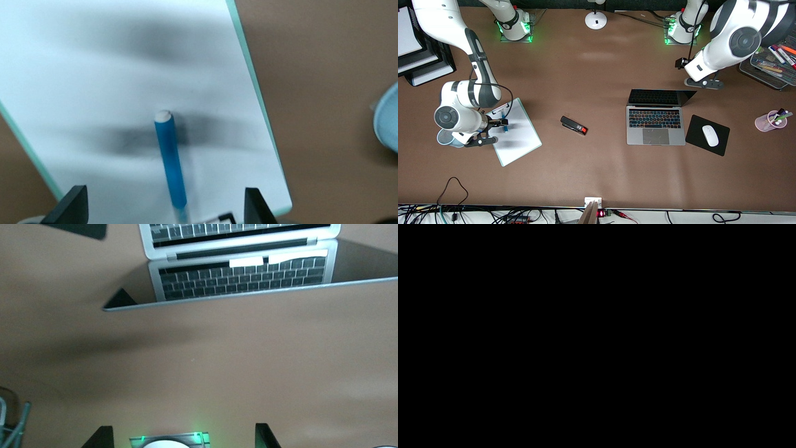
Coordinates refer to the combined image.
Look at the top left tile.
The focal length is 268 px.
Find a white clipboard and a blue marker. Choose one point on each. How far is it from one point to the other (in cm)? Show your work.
White clipboard: at (116, 60), depth ~ 22.7 cm
Blue marker: at (171, 162), depth ~ 24.6 cm
Difference in the image plane ~ 10.2 cm
Depth difference = 24.6 - 22.7 = 1.9 cm
Total distance = sqrt(difference in the image plane**2 + depth difference**2) = sqrt(10.2**2 + 1.9**2) = 10.4 cm
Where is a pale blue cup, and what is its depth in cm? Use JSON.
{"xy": [393, 120], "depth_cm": 23.3}
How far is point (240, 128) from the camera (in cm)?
25.2
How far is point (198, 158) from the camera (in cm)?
26.0
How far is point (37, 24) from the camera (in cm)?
21.5
